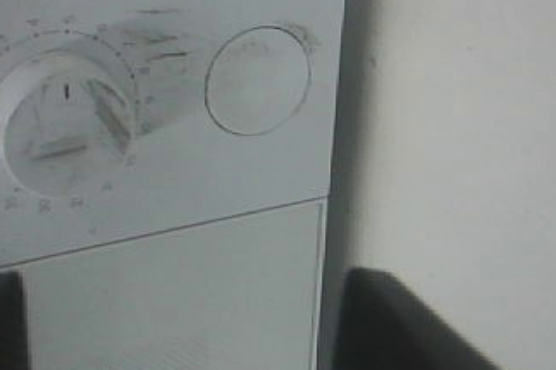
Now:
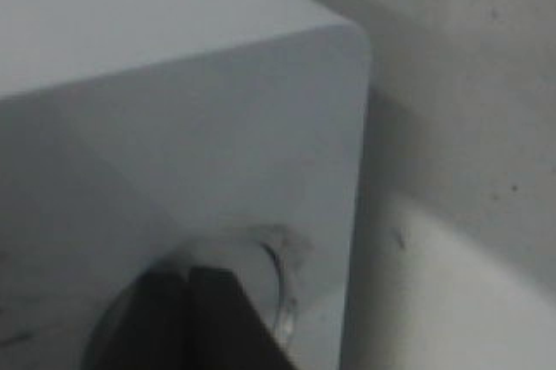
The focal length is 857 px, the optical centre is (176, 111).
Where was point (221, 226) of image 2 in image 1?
[273, 19]
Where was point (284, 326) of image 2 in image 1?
[304, 83]
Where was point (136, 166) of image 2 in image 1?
out of view
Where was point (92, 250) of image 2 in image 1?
[214, 18]
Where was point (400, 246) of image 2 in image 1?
[373, 65]
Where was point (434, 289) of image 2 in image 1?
[388, 83]
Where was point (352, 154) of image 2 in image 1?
out of view
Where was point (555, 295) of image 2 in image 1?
[434, 64]
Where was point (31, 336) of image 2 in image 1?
[186, 54]
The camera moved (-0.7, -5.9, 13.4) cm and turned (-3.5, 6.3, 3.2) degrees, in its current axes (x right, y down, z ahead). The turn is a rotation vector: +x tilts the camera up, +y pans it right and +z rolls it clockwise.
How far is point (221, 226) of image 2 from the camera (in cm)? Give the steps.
In image 1: (273, 19)
Lens distortion: small
Without the rotation = (273, 19) rotated by (3.5, -6.3, -3.2) degrees = (172, -36)
Disparity in y = -36 − 226 = -262 px
Pixels from centre = -36 − 111 = -147 px
Depth = (focal length × move down − pixels from centre × move ahead) / disparity = (857 × (-5.9) − (-147) × 13.4) / (-262) = (-5056.3 − (-1969.8)) / (-262) = -3086.5 / (-262) = 11.8 cm
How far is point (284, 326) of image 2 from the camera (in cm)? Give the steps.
In image 1: (304, 83)
Lens distortion: small
Without the rotation = (304, 83) rotated by (3.5, -6.3, -3.2) degrees = (206, 26)
Disparity in y = 26 − 326 = -300 px
Pixels from centre = 26 − 111 = -85 px
Depth = (focal length × move down − pixels from centre × move ahead) / disparity = (857 × (-5.9) − (-85) × 13.4) / (-300) = (-5056.3 − (-1139)) / (-300) = -3917.3 / (-300) = 13.1 cm
